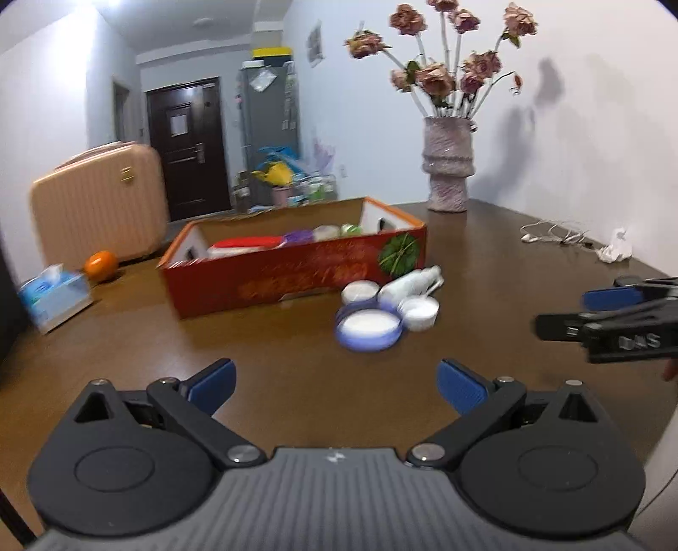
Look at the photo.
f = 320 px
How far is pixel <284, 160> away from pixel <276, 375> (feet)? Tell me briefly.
Close to 9 feet.
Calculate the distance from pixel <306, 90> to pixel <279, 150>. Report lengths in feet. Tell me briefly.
Somewhere around 2 feet.
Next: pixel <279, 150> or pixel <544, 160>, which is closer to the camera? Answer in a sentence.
I'd say pixel <544, 160>.
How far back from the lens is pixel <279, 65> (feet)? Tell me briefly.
9 feet or so.
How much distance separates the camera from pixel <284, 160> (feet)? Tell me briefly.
Roughly 9 feet.
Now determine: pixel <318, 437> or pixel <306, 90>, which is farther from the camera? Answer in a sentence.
Pixel <306, 90> lies farther out.
